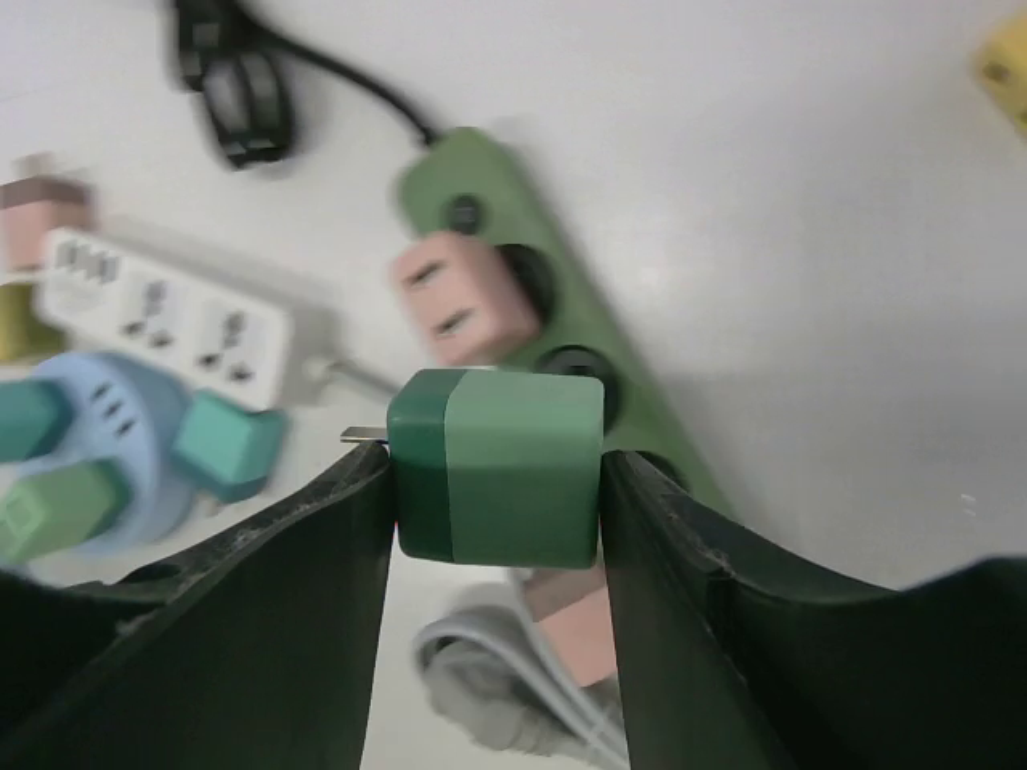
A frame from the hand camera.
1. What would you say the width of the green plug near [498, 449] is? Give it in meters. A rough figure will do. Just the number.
0.04
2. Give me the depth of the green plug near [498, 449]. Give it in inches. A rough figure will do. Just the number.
5
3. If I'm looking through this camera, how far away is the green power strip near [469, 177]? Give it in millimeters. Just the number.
240
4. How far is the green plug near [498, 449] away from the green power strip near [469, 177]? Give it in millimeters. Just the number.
146
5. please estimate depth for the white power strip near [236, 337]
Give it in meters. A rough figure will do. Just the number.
0.28
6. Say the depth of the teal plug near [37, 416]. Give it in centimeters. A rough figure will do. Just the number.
30
